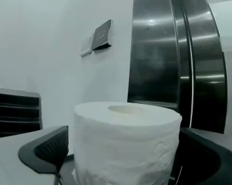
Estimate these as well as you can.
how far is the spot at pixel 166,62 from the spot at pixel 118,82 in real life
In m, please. 0.139
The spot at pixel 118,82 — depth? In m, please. 0.236
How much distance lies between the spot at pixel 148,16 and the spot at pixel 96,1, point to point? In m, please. 0.464
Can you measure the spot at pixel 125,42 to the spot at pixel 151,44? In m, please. 0.121
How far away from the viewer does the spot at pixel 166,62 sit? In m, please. 0.111
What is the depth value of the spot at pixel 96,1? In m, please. 0.390
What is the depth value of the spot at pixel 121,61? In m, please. 0.234
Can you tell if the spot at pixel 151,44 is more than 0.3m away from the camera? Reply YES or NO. NO
